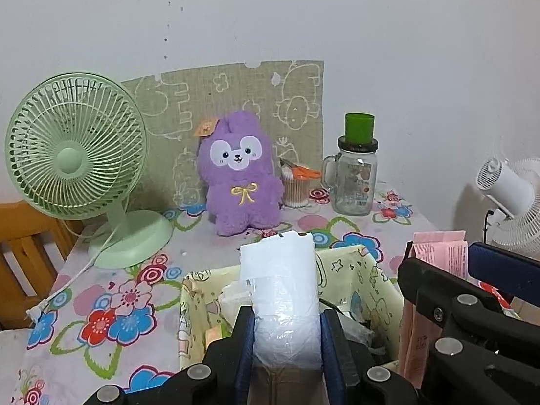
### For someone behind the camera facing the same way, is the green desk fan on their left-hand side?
Yes

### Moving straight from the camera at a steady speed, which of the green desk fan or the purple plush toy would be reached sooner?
The green desk fan

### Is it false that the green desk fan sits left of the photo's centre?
No

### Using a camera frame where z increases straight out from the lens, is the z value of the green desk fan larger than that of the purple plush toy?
No

